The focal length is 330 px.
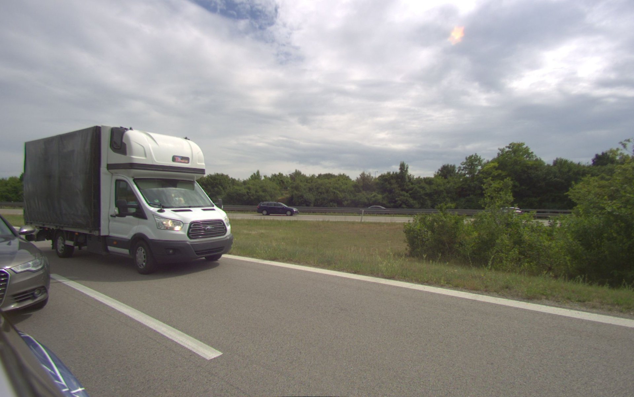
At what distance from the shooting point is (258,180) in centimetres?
6892

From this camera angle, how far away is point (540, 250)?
11.7 m

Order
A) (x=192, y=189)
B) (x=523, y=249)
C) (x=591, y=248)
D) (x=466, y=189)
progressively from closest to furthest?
(x=192, y=189) → (x=591, y=248) → (x=523, y=249) → (x=466, y=189)

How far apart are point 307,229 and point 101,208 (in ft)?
54.4

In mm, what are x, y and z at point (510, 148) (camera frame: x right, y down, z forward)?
(34627, -8275, 57619)

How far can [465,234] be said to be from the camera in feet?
40.3

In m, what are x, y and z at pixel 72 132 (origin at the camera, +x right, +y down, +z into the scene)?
(-5.84, -1.53, 8.04)

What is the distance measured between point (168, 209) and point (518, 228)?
1285 cm

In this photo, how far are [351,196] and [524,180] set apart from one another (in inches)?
1146

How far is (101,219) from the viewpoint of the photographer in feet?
25.2

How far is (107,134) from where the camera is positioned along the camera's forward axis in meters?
7.87

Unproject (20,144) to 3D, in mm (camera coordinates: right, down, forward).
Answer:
(-8658, -1517, 9789)

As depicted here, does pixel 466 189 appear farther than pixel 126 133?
Yes

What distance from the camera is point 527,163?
5435cm

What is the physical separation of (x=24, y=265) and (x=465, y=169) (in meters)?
63.4

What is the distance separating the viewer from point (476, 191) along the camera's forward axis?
5722 centimetres

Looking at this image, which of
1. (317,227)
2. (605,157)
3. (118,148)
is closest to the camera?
(118,148)

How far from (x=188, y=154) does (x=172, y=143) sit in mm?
464

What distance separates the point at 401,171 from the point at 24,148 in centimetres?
5655

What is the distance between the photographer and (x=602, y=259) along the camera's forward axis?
355 inches

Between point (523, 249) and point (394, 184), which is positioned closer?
point (523, 249)

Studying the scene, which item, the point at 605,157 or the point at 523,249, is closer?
the point at 523,249

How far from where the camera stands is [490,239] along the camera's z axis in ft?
38.3
